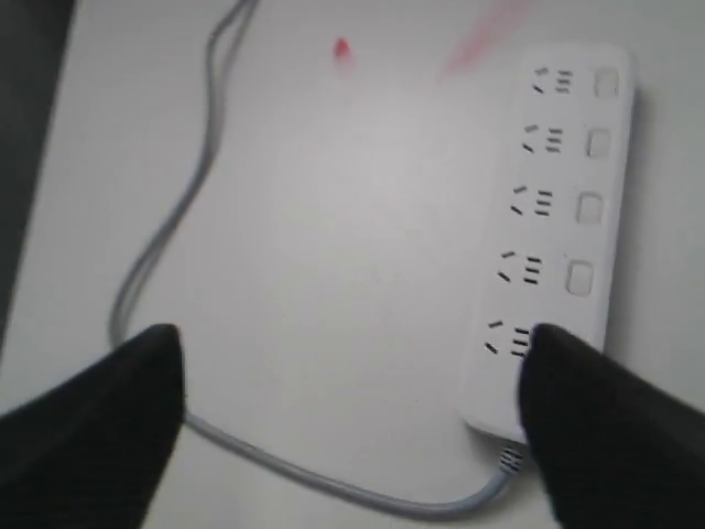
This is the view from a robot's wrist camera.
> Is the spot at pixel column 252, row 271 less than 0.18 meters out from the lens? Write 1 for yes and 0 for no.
0
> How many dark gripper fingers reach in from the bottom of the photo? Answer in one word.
Two
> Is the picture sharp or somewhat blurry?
Somewhat blurry
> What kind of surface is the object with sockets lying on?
It is lying on a plain, pale, flat surface.
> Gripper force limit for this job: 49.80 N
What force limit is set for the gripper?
49.80 N
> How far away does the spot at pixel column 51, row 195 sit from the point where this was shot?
Somewhere near 0.507 meters.
